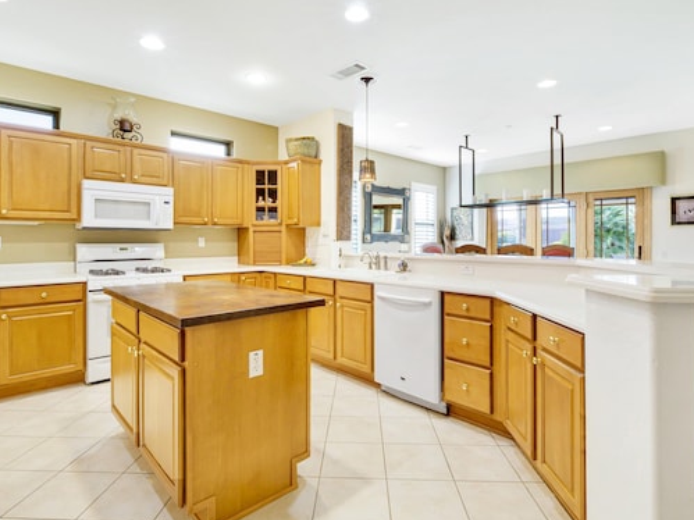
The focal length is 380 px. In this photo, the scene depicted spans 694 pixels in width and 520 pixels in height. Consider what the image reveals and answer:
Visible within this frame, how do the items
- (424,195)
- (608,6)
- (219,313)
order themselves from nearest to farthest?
1. (219,313)
2. (608,6)
3. (424,195)

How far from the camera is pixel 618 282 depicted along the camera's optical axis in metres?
1.11

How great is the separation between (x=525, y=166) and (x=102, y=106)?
649cm

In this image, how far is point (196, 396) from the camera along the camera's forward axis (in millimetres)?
1521

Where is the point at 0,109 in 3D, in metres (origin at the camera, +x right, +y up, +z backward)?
(-3.05, 1.34, -3.27)

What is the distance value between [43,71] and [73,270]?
5.98 ft

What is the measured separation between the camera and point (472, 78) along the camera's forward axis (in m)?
3.52

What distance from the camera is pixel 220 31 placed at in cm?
271

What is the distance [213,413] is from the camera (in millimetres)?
1573

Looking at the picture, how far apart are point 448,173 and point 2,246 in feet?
23.5

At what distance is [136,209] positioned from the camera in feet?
11.9

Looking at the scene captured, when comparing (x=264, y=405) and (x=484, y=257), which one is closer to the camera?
(x=264, y=405)

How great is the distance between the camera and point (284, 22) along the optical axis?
2603mm

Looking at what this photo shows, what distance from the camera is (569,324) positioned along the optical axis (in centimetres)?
159

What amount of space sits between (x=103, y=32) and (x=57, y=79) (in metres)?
1.14

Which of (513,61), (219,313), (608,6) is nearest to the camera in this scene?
(219,313)

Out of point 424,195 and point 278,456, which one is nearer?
point 278,456

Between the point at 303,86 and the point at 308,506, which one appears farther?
the point at 303,86

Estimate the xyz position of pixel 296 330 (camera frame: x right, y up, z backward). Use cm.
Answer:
(-24, -34, -186)

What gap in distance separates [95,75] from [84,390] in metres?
2.80

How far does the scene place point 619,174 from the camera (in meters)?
5.62

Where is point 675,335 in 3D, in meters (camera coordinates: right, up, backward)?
(0.86, -0.20, -1.01)

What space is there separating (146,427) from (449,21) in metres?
3.08
